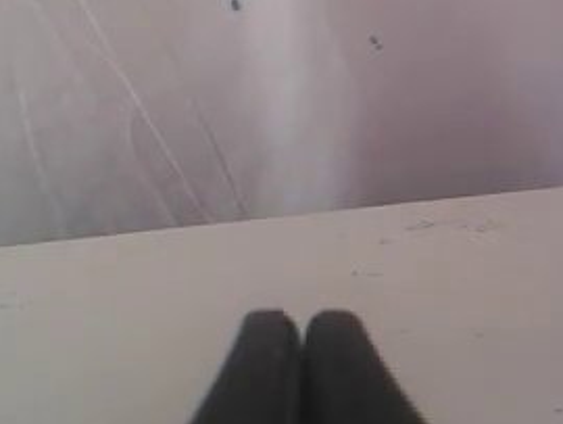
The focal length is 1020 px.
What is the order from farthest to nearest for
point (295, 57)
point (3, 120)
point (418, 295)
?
point (3, 120)
point (295, 57)
point (418, 295)

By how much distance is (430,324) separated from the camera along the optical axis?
654 millimetres

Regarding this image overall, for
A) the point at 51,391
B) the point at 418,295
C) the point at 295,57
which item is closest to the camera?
the point at 418,295

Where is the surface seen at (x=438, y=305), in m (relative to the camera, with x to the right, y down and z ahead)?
(0.100, 0.059, 0.664)

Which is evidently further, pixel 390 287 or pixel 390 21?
pixel 390 21

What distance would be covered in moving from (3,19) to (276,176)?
27.7 cm

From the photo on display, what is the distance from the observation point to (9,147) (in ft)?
3.29

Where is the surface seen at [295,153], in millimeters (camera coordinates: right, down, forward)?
(12, -50, 878)

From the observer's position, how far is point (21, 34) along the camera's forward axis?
898 mm

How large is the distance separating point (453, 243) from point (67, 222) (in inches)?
18.65

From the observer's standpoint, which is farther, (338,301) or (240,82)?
(240,82)

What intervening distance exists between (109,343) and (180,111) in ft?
0.76

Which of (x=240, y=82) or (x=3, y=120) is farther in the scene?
(x=3, y=120)

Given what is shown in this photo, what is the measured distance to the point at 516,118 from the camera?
2.567 feet

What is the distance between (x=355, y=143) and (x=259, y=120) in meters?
0.09

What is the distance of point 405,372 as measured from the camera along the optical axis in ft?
2.07

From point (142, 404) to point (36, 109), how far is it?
36.7 centimetres

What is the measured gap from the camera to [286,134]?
86.9 cm

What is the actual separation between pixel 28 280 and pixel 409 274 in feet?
1.15

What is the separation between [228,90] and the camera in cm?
86.4

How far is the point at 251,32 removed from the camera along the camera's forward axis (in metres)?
0.81

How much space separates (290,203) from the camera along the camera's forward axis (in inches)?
36.31

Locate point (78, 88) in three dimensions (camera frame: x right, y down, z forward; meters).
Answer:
(-0.183, -0.111, 0.920)
